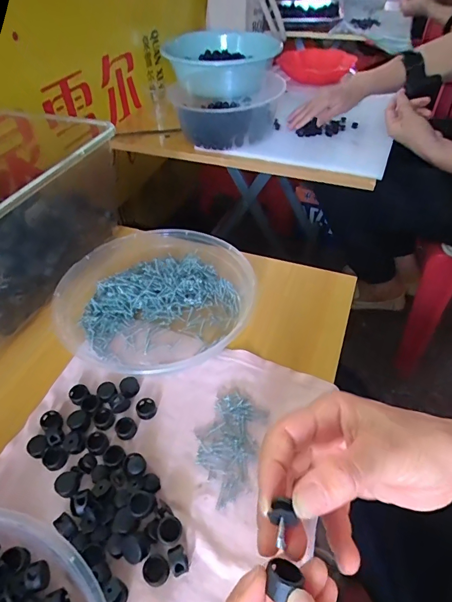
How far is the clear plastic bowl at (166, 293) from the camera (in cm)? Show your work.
Opposite edges: (52, 298), (255, 298)
True size ≈ 22.2 cm
Apparent size = 255 - 52 = 203 px
Focal length ≈ 390 px
Depth = focal length · true size / apparent size = 390 · 22.2 / 203 = 42.7 cm
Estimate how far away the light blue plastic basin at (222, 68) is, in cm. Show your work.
Opposite edges: (161, 46), (281, 51)
True size ≈ 30.7 cm
Apparent size = √((281 - 161)² + (51 - 46)²) = 120 px
Depth = focal length · true size / apparent size = 390 · 30.7 / 120 = 99.8 cm
